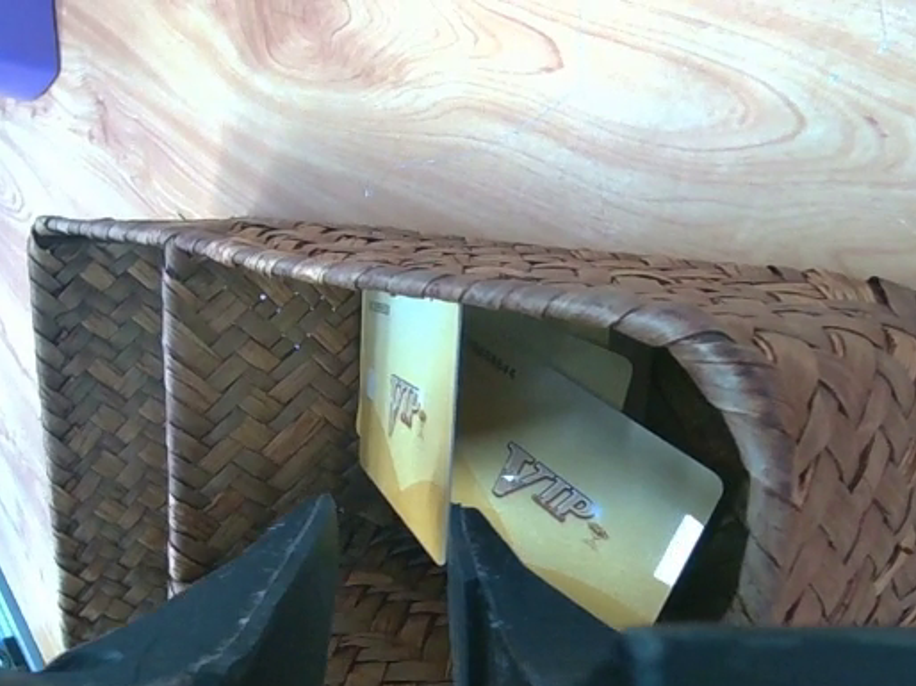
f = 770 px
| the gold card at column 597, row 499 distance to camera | 168 mm |
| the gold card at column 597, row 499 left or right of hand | Right |
